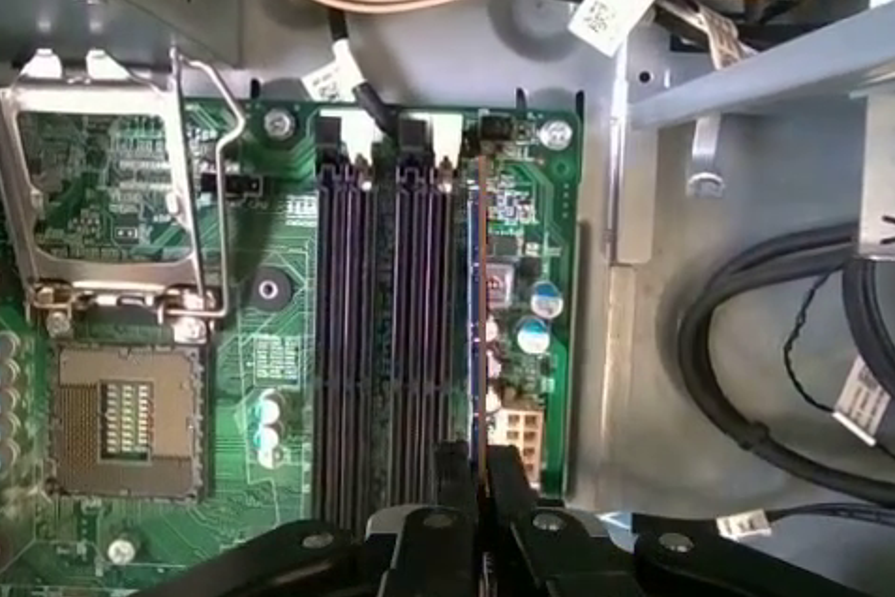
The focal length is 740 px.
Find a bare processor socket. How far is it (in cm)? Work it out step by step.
Pixel: (128, 427)
Opposite edges: (127, 348), (127, 496)
Apparent size = 496 - 348 = 148 px
Real size ~ 4.0 cm
Depth = focal length * real size / apparent size = 740 * 4.0 / 148 = 20.0 cm
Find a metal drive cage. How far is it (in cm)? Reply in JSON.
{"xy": [877, 61], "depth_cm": 8.7}
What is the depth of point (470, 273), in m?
0.189
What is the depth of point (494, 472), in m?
0.142
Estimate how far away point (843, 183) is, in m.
0.207
